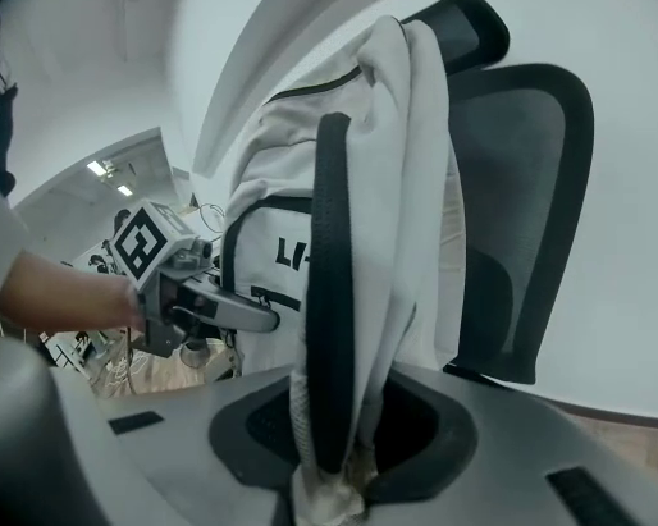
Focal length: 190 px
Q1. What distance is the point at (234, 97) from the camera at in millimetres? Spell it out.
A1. seven hundred sixty-one millimetres

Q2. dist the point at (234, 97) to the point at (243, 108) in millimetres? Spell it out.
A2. eighty-one millimetres

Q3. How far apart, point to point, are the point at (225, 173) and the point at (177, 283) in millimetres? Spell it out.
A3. one thousand five hundred four millimetres

